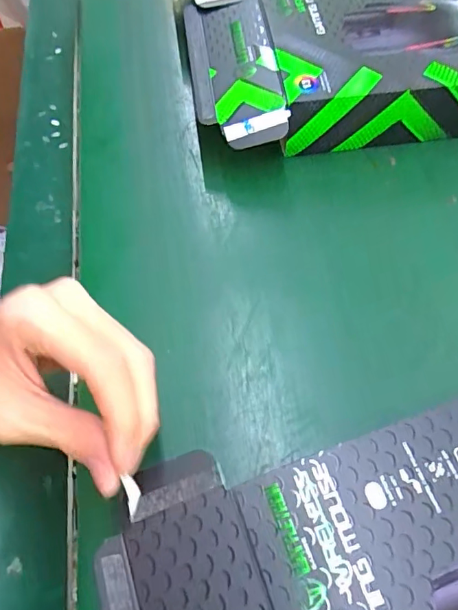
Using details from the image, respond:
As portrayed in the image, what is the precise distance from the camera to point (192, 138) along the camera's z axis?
411 millimetres

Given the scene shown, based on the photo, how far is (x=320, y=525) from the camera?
21.9 cm

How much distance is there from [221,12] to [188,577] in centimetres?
42.2

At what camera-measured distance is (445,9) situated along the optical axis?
0.387m

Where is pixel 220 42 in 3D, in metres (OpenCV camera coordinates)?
(-0.007, -0.216, 0.398)

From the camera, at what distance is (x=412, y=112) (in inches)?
14.64

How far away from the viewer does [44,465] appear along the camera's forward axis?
28.8 cm

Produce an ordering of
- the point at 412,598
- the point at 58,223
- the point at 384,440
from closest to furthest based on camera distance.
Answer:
the point at 412,598 → the point at 384,440 → the point at 58,223

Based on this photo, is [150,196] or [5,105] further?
[5,105]

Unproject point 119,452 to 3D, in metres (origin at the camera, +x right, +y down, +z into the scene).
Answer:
(-0.045, 0.061, 0.207)

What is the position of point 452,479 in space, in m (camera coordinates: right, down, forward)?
(0.101, 0.079, 0.223)

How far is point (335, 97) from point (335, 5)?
106 millimetres

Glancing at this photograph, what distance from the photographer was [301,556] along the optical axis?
21.5 centimetres

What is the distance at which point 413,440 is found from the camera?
231mm

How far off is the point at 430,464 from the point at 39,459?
21.1 cm

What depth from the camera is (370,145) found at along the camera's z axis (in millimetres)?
393

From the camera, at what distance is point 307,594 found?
0.208m

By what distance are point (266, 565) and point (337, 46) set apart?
360 millimetres

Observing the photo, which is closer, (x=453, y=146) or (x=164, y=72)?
(x=453, y=146)

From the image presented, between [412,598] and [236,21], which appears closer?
[412,598]

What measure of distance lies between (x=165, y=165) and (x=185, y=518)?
281 mm

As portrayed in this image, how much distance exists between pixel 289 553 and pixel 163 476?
0.219ft

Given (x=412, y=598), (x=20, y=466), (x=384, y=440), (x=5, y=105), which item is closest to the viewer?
(x=412, y=598)
